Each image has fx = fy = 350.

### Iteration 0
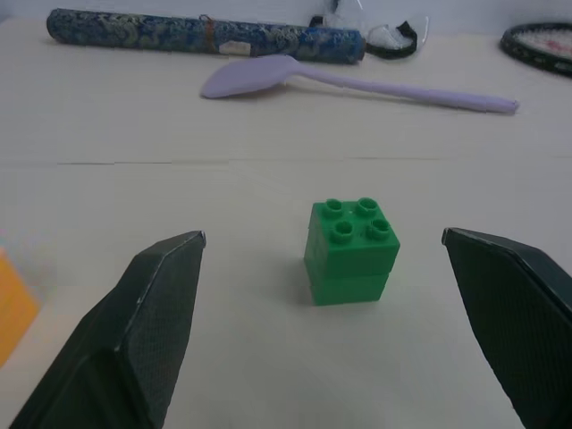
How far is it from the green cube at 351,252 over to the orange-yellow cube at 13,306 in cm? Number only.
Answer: 13.0

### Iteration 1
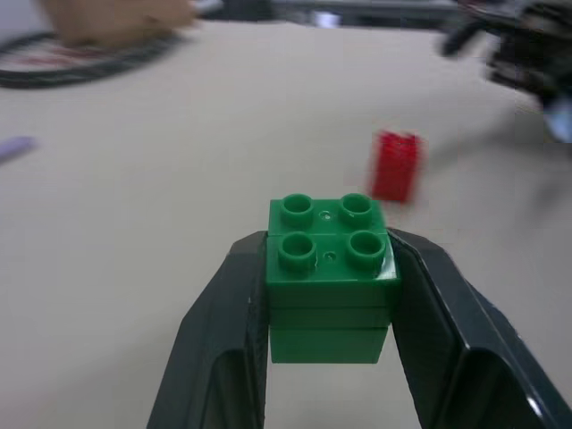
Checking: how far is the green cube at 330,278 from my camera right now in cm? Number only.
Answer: 7.5
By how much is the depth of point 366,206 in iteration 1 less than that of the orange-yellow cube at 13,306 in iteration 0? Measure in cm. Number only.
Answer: 4.2
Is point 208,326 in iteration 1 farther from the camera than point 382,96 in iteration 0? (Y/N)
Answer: N
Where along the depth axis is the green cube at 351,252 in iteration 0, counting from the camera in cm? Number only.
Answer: 13.8
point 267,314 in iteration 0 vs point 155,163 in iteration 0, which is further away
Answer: point 155,163 in iteration 0
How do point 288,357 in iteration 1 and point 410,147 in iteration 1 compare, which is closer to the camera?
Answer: point 288,357 in iteration 1
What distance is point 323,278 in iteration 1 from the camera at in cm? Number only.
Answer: 7.5
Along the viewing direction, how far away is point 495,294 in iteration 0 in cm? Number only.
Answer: 7.7
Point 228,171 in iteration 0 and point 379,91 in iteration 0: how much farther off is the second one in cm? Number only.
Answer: 12.4
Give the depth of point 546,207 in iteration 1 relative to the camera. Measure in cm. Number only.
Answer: 24.1
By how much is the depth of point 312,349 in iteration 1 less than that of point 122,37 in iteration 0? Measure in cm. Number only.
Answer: 30.9
